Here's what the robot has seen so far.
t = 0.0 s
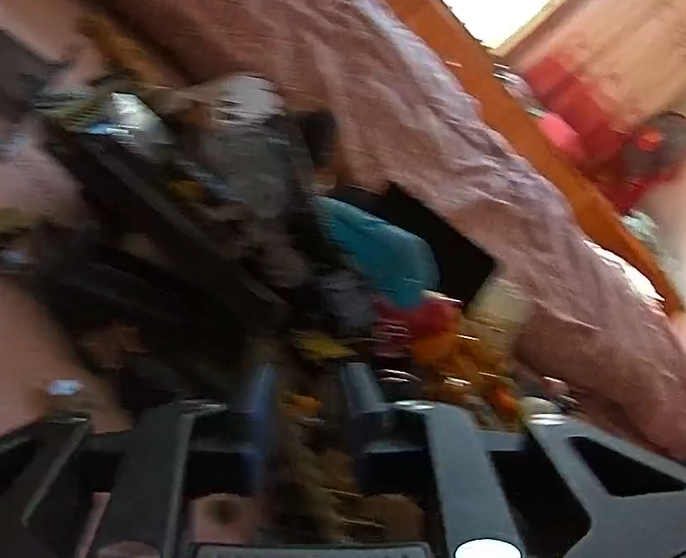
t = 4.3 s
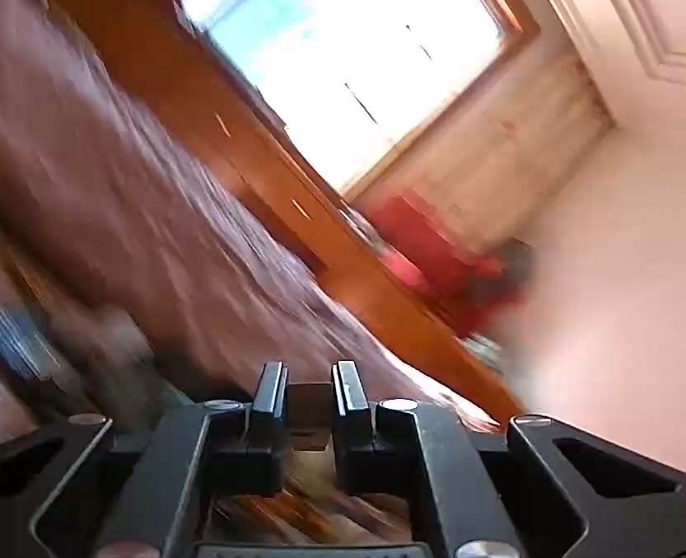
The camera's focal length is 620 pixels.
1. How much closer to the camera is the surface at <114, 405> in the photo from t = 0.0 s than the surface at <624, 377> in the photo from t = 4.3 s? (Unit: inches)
89.6 inches
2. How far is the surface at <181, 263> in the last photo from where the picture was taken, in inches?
27.1 inches
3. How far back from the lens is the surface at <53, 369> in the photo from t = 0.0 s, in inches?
6.4 inches
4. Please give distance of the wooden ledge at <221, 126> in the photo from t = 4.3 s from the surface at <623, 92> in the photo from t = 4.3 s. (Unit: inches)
92.5 inches
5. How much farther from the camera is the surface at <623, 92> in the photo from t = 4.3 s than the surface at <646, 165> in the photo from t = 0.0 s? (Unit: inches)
26.3 inches
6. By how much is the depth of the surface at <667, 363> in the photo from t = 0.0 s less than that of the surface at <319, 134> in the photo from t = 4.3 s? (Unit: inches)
89.1 inches
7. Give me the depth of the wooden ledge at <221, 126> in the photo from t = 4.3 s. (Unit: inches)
98.0 inches
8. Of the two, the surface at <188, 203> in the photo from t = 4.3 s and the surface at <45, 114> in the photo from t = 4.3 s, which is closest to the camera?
the surface at <45, 114> in the photo from t = 4.3 s
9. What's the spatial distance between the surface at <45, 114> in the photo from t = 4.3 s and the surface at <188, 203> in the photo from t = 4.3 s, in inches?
9.2 inches
